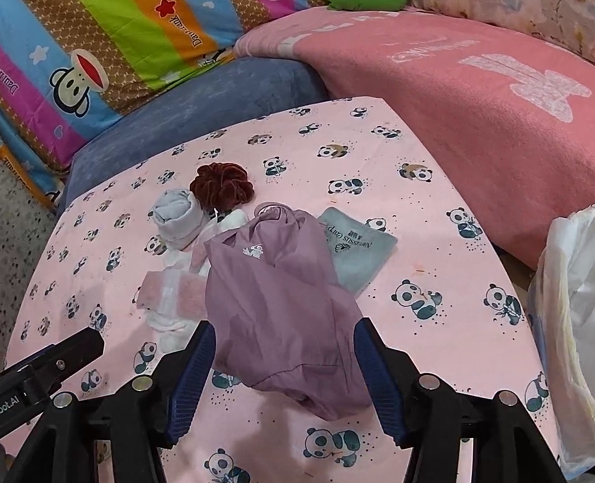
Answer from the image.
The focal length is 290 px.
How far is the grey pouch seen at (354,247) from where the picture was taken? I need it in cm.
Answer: 22 centimetres.
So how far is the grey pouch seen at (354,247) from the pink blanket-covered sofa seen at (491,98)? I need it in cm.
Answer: Approximately 29 centimetres.
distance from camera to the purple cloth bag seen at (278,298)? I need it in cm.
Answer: Somewhere near 14 centimetres.
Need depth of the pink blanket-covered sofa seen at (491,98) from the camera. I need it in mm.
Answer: About 280 millimetres.
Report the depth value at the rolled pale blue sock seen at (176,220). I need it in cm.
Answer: Somewhere near 25 centimetres.
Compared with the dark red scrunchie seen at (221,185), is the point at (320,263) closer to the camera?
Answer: Yes.
